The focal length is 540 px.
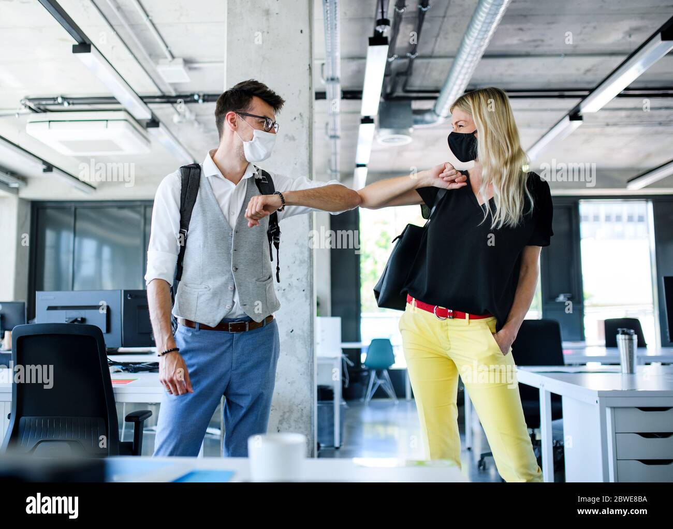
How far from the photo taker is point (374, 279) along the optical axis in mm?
9133

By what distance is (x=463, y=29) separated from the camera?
180 inches

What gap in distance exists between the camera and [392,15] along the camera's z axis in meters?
4.36

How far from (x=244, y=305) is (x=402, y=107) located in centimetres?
455

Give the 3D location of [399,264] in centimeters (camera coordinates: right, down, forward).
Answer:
(21, 0, 181)

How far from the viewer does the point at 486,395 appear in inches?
61.5

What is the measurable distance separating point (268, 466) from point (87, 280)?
9.34m

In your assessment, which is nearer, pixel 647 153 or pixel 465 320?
pixel 465 320

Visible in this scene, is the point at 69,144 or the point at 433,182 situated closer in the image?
the point at 433,182

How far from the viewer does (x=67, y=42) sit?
4605mm

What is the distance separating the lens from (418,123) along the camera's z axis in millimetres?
5789

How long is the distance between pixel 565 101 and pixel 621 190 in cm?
365

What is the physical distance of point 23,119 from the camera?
625 cm

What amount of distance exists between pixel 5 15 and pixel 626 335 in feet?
16.1

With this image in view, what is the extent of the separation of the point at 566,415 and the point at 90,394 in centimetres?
203

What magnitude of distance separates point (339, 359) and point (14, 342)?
326cm

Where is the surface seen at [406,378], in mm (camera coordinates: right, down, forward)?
(1076, 1764, 8305)

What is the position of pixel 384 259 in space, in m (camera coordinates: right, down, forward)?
(0.82, -0.09, 9.23)

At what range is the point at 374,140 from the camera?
277 inches

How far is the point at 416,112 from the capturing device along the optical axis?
5.96 metres
